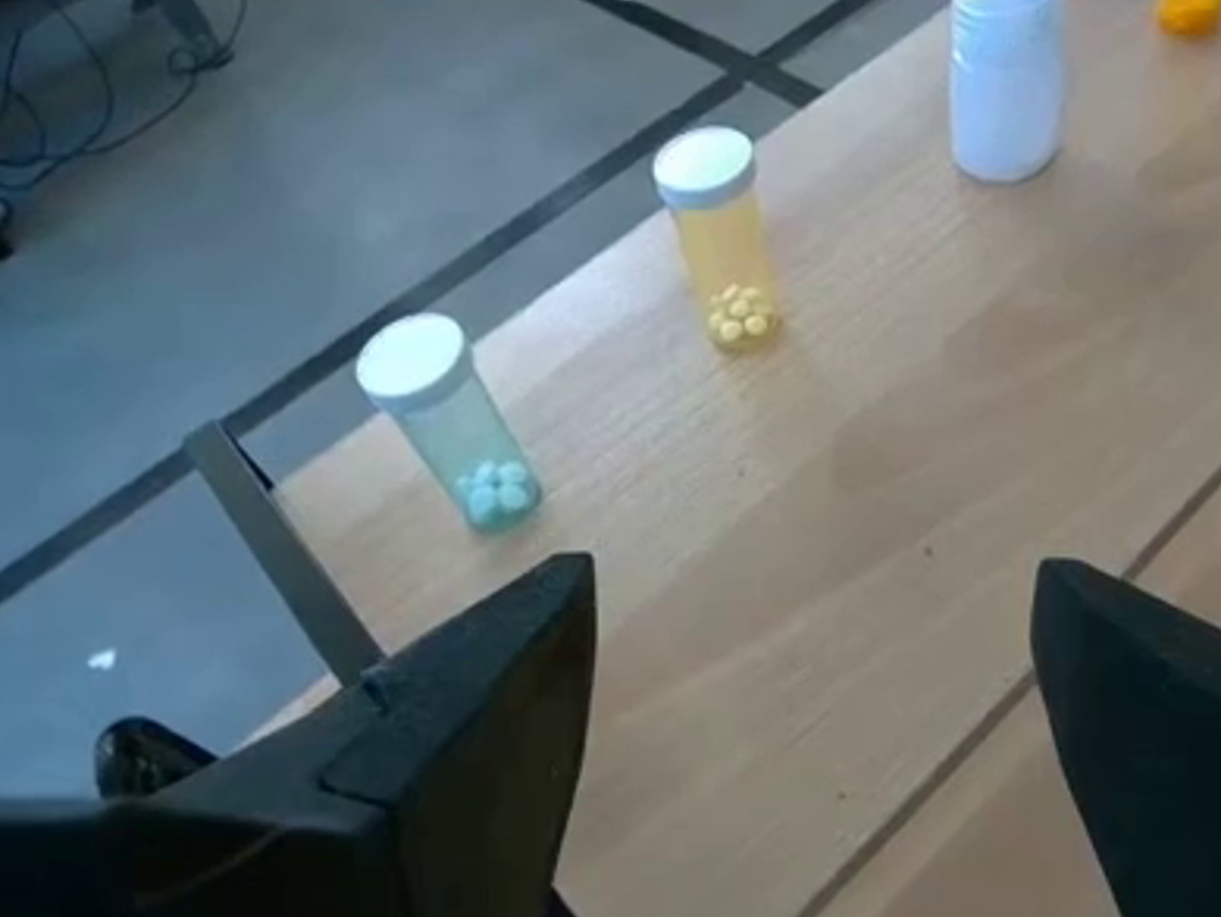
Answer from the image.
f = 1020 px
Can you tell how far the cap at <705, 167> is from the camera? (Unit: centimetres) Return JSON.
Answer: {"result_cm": 26}
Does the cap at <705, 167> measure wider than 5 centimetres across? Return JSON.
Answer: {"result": false}
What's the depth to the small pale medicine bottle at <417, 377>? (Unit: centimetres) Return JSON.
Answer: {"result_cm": 23}
